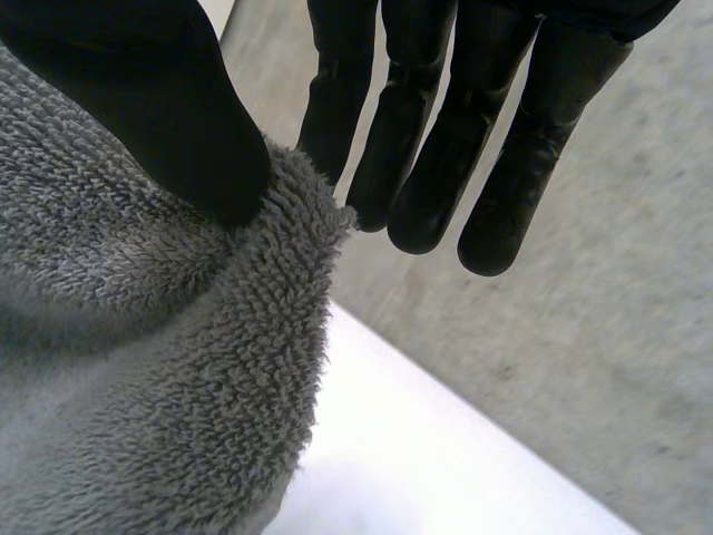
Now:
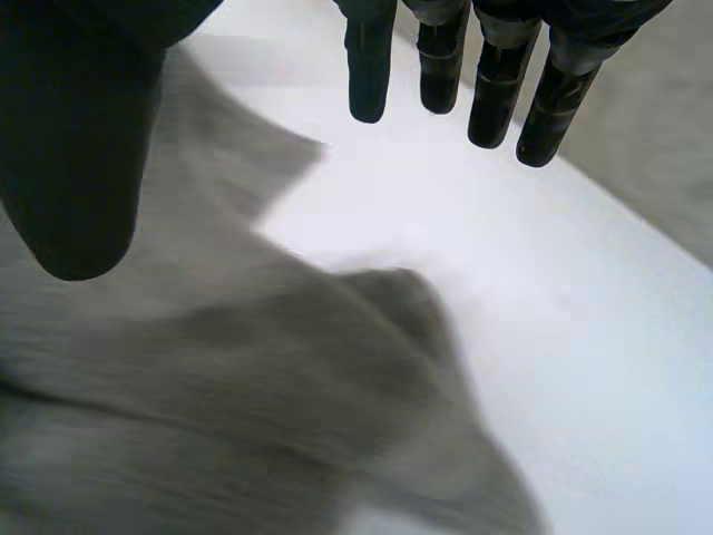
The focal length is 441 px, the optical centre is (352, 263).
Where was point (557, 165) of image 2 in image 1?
[388, 354]
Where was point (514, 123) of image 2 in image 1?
[350, 313]
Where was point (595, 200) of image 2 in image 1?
[423, 387]
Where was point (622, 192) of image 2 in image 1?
[449, 376]
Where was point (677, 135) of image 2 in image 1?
[482, 326]
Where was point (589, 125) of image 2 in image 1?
[413, 316]
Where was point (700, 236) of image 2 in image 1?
[517, 417]
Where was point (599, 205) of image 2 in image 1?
[427, 393]
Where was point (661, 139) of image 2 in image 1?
[470, 330]
